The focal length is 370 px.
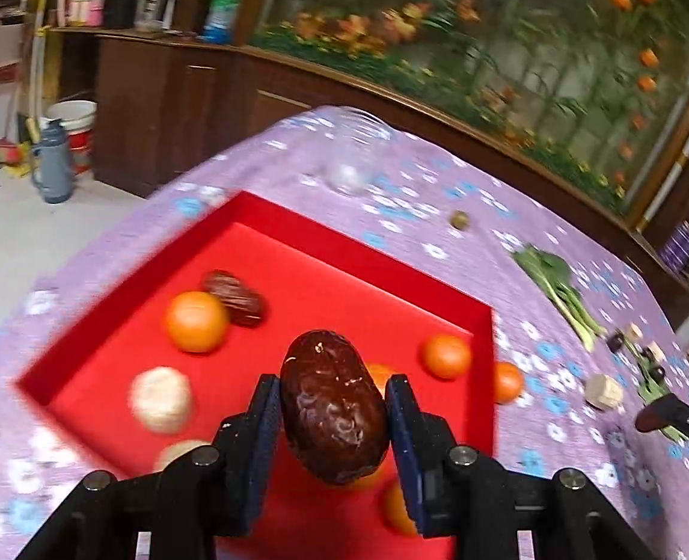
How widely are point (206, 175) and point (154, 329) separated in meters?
0.197

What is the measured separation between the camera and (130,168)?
138.9 cm

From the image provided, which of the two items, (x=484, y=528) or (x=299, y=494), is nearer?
(x=484, y=528)

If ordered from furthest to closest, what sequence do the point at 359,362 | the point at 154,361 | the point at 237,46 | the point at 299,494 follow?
the point at 237,46 → the point at 154,361 → the point at 299,494 → the point at 359,362

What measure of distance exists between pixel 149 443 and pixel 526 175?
1431 mm

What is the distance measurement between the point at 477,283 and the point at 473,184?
31.3 centimetres

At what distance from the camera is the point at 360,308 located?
0.924 ft

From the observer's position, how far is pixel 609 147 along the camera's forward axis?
3.867 feet

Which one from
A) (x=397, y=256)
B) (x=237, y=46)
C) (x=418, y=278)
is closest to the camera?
(x=418, y=278)

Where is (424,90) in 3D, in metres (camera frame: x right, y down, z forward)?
(0.300, -0.707, 1.230)

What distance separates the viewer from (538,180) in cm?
124.2

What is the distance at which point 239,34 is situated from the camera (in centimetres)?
115.2

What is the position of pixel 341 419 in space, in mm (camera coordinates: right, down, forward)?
(-1, 38, 96)

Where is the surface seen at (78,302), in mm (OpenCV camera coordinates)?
(-162, 13, 183)

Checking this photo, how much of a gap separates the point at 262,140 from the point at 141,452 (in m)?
0.401

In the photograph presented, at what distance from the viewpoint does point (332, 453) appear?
94mm

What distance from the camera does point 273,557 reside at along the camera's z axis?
0.433ft

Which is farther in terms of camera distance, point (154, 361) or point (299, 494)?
point (154, 361)

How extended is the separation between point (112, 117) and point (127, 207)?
416mm

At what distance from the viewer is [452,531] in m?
0.063

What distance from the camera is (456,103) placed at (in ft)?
4.046

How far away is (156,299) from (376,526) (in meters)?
0.189

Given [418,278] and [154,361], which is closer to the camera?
[154,361]
